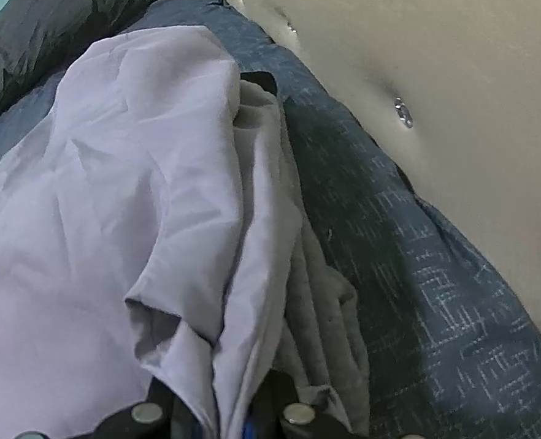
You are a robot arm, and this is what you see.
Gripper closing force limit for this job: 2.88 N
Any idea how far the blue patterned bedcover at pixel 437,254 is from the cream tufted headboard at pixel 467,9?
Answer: Around 12.8 cm.
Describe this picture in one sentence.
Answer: A folded pale cloth is seen up close at the gripper, over a dark blue-grey patterned cover beside a cream padded surface with shiny buttons.
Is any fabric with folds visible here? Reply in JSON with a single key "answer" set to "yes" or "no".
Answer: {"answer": "yes"}
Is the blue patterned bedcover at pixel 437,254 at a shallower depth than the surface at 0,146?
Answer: Yes.
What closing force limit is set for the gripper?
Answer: 2.88 N
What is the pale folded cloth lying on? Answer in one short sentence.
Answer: It is on a dark blue-grey patterned cover.
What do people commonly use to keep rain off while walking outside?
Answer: An umbrella
